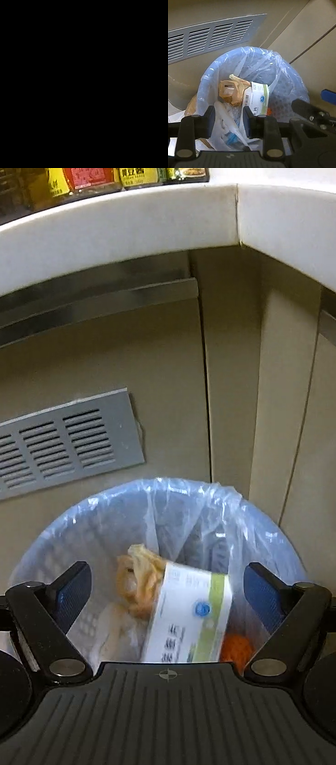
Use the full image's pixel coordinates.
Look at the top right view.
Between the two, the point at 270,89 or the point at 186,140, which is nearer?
the point at 186,140

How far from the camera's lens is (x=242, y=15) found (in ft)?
0.663

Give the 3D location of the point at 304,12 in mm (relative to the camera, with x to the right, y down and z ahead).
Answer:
(113, -145, 282)

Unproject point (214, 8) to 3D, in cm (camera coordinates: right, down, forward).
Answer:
(-4.2, -8.7, 15.9)

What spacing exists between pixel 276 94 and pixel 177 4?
1.038ft

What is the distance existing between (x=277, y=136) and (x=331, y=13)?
0.259 meters

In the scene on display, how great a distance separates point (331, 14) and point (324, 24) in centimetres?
2.5

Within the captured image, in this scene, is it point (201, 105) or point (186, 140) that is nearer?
point (186, 140)

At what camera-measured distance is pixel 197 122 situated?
10.0 centimetres

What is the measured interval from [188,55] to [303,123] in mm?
201

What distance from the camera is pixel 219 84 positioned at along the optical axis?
13.29 inches

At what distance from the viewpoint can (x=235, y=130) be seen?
31.8 centimetres

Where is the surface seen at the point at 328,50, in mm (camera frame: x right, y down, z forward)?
(155, -63, 274)

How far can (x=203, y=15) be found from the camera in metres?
0.159

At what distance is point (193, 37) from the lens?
0.191 metres

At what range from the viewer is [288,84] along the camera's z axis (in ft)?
1.171

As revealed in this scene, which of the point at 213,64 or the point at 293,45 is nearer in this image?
the point at 213,64

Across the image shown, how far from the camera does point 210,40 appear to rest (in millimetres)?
222

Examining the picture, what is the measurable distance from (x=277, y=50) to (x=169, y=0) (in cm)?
31.2

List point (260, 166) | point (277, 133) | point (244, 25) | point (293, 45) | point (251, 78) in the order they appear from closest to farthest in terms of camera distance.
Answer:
1. point (260, 166)
2. point (277, 133)
3. point (244, 25)
4. point (293, 45)
5. point (251, 78)

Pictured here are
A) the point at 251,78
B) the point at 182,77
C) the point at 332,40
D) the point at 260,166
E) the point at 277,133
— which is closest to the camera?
the point at 260,166

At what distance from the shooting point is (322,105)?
0.326 m

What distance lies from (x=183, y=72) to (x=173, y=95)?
0.115 meters
